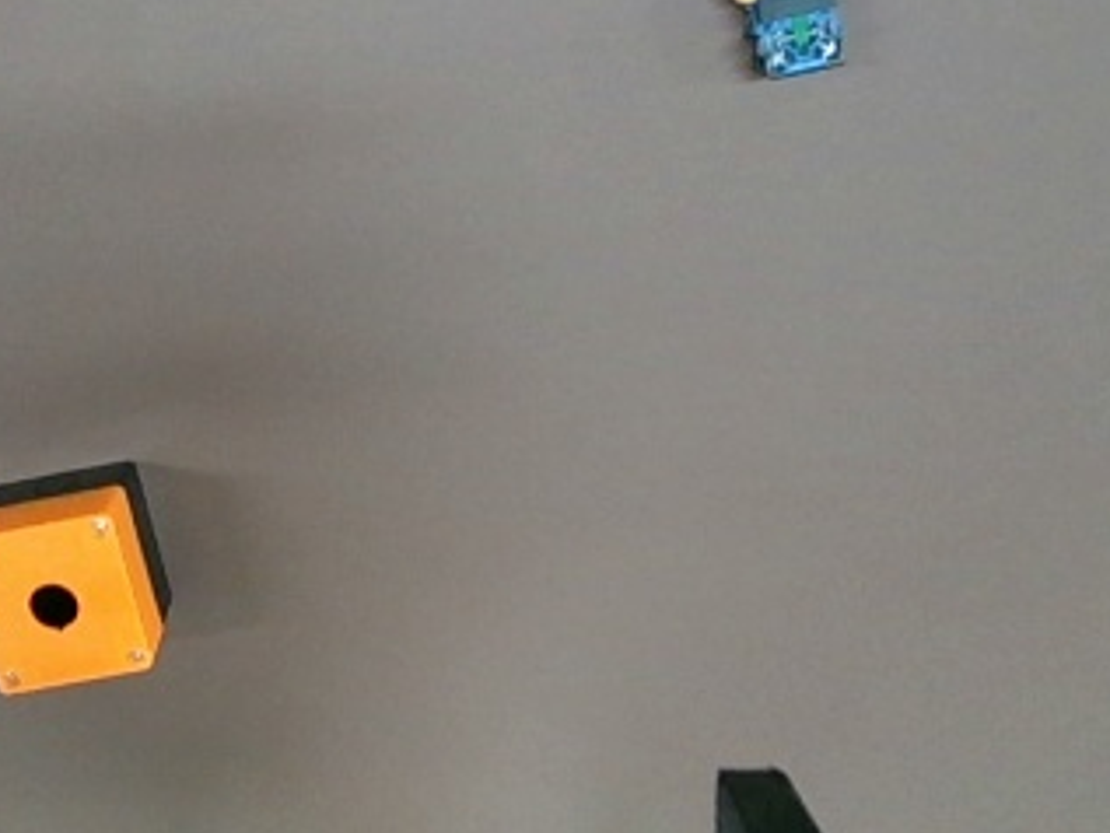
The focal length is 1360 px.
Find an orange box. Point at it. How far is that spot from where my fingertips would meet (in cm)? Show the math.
Where the fingertips would meet: at (318, 799), depth: about 16.4 cm
Orange box: at (61, 565), depth: about 59.0 cm
Ahead = object depth - fingertip depth = 59.0 - 16.4 = 42.6 cm
Right of the fingertips: about -14.0 cm
Down from the fingertips: about 5.3 cm
Straight-line distance = sqrt(ahead^2 + right^2 + down^2) = sqrt(42.6^2 + (-14.0)^2 + 5.3^2) = 45.2 cm
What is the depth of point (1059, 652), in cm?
67.8
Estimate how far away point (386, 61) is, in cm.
59.6
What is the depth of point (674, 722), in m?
0.69
